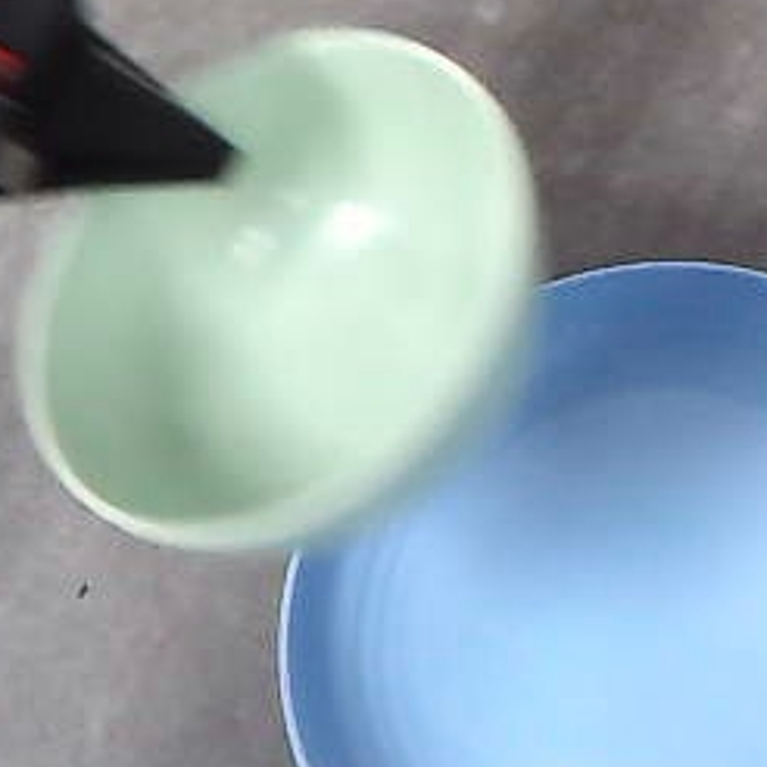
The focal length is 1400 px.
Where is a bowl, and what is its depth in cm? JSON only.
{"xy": [282, 285], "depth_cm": 40.6}
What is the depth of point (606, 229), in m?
0.475
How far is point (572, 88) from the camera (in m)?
0.517
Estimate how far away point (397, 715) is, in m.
0.399
